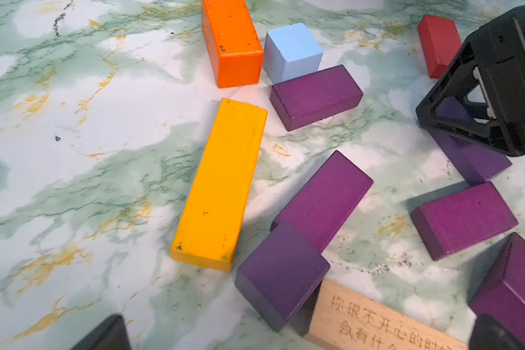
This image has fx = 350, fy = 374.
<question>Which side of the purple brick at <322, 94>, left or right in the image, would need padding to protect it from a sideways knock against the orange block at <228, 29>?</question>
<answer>left</answer>
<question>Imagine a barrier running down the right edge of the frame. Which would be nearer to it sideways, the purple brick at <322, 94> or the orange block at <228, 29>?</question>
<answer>the purple brick</answer>
